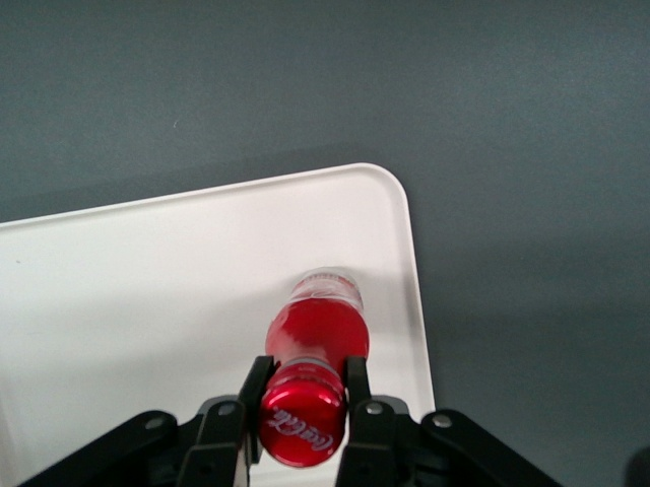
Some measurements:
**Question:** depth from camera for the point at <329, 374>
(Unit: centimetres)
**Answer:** 12.9 centimeters

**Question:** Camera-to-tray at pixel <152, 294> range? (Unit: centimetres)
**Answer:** 30.3 centimeters

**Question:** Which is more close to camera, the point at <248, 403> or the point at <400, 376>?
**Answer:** The point at <248, 403>

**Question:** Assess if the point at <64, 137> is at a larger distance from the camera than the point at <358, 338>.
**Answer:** Yes

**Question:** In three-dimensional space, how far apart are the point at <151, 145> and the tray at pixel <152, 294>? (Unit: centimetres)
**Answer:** 11.4 centimeters

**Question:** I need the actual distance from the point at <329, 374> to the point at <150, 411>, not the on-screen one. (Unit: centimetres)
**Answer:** 5.4 centimeters

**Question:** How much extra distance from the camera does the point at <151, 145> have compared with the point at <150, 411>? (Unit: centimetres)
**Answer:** 17.9 centimeters

